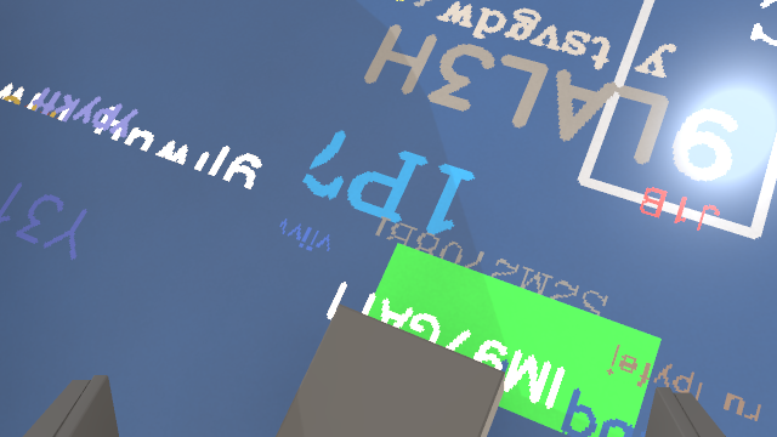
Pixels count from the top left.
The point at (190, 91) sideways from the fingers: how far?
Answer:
left 4.9 centimeters
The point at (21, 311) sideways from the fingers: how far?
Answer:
left 8.1 centimeters
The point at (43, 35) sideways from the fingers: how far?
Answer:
left 9.3 centimeters
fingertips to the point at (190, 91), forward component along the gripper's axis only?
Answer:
approximately 8.8 centimeters
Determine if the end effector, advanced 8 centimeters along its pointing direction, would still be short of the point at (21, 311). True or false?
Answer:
false
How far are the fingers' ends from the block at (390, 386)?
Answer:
approximately 1.3 centimeters
